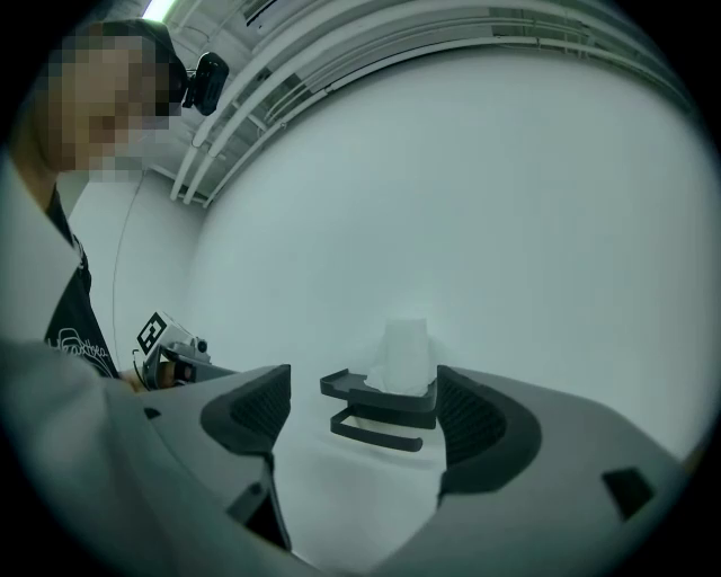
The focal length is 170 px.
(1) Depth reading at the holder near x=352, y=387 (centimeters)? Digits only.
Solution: 22.2
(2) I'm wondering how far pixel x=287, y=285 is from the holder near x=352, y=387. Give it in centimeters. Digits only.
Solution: 33.7
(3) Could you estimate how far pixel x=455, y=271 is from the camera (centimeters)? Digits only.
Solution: 26.8
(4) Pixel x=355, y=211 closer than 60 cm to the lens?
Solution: Yes.
